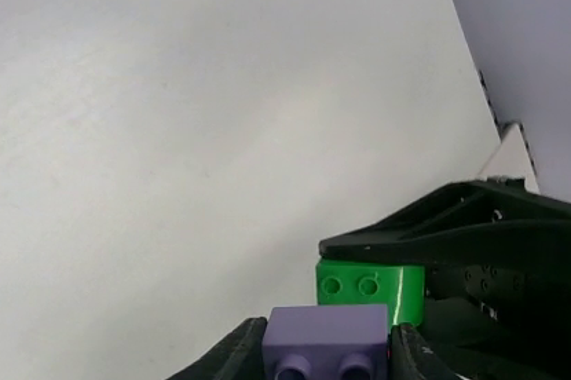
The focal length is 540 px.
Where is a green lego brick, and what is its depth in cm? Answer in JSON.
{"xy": [346, 282], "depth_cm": 23.4}
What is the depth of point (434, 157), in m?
0.605
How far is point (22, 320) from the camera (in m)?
0.312
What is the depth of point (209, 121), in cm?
39.7
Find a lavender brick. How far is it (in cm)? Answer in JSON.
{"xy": [325, 353], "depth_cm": 13.1}
